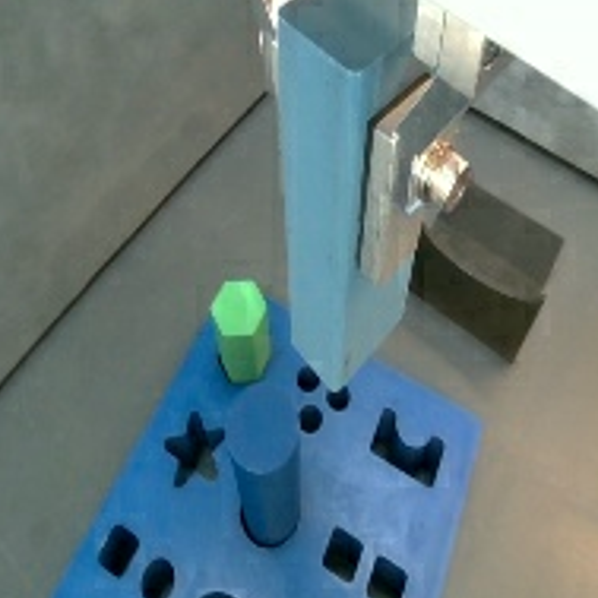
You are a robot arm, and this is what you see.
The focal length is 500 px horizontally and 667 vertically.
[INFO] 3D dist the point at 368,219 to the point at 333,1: 0.042 m
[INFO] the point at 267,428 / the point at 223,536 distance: 0.107 m
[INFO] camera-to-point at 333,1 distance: 0.123 m
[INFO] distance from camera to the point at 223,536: 0.341 m
